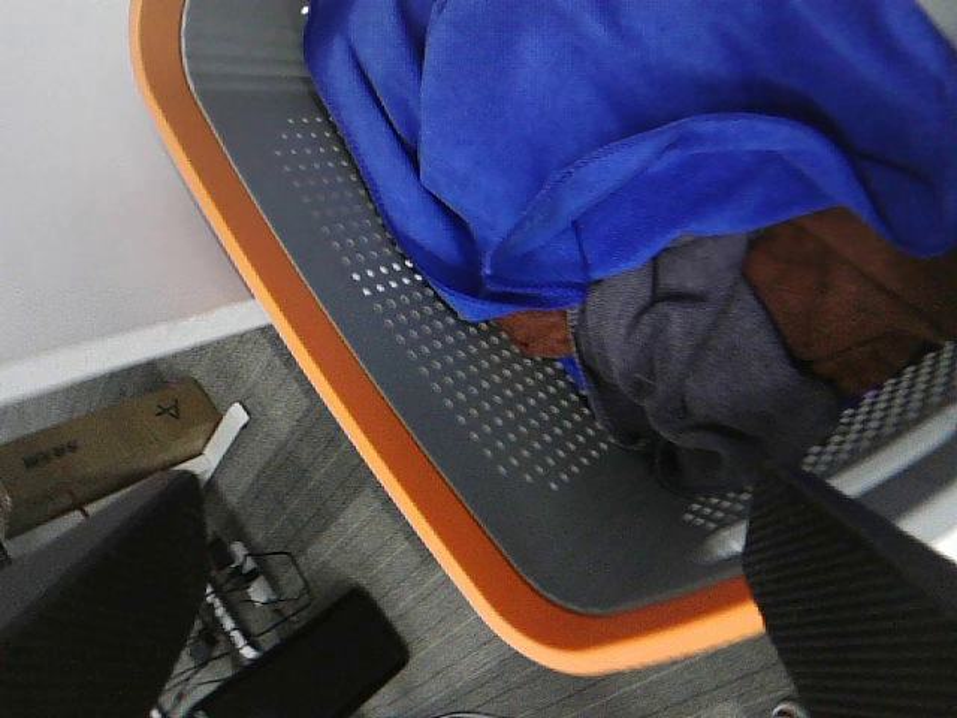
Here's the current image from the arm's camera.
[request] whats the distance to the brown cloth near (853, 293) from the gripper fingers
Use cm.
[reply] ~26.7 cm
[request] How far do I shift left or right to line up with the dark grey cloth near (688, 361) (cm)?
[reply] right 10.6 cm
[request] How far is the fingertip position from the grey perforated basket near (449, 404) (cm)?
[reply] ~24.6 cm
